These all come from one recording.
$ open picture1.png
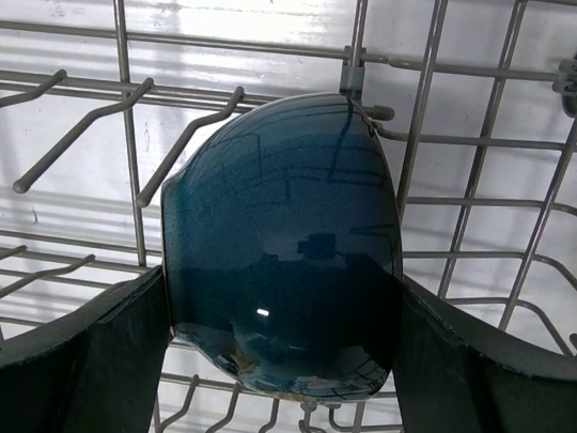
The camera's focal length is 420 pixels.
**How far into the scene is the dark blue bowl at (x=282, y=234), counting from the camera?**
Estimated at 120 mm.

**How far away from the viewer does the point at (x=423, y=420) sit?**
Maybe 100 mm.

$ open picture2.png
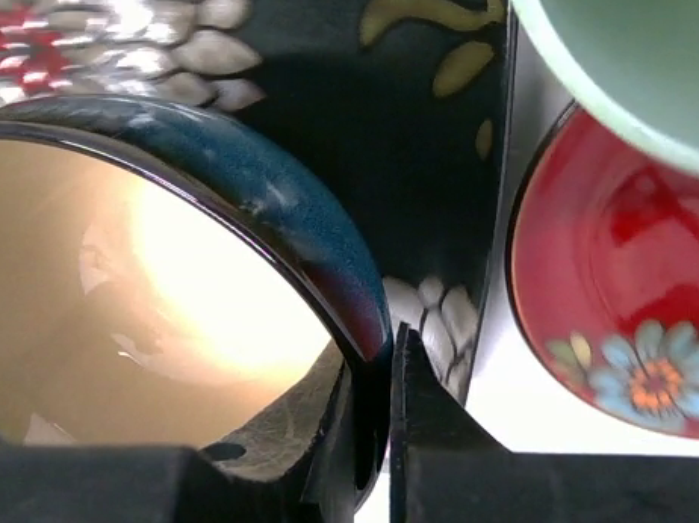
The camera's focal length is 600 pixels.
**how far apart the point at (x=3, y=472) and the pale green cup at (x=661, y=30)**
Around 93 mm.

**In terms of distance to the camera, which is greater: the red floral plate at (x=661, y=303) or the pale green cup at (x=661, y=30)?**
It would be the red floral plate.

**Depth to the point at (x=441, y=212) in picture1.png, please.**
237 mm from the camera.

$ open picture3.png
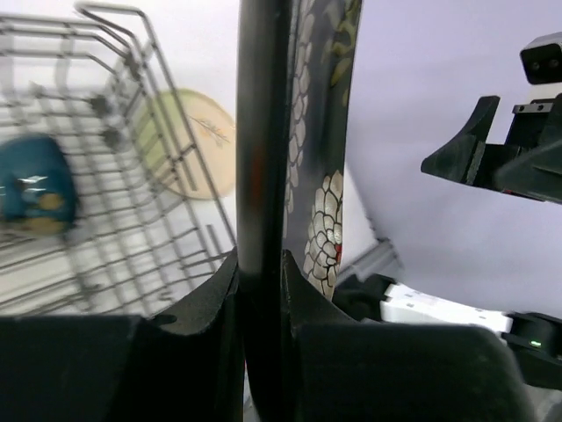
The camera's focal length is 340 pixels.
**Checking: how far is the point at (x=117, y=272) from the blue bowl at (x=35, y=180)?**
Estimated: 195 mm.

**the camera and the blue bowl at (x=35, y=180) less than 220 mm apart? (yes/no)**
no

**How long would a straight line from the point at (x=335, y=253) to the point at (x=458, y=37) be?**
approx 667 mm

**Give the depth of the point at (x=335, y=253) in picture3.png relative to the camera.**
Roughly 253 mm.

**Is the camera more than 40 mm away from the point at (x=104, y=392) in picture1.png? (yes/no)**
yes

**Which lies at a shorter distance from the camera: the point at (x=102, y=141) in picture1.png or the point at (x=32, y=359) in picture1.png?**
Going with the point at (x=32, y=359) in picture1.png.

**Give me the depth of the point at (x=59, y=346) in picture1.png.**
78 mm from the camera.

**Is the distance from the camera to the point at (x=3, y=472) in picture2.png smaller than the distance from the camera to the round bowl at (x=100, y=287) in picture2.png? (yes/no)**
yes

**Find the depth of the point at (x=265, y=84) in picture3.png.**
80 mm.

